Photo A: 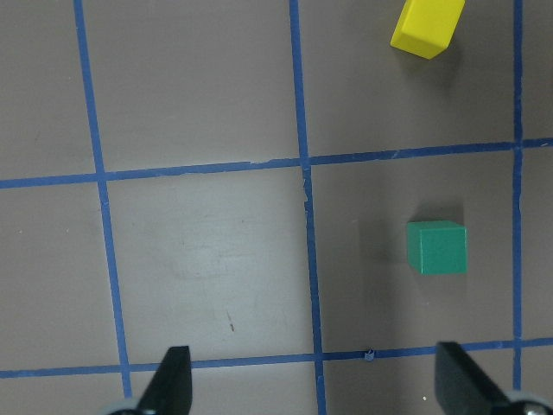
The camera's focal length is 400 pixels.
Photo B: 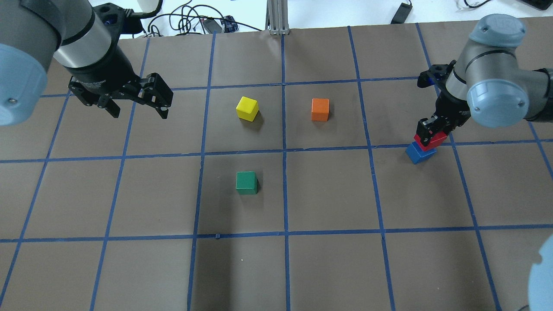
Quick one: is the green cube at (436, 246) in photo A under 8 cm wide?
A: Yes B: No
A

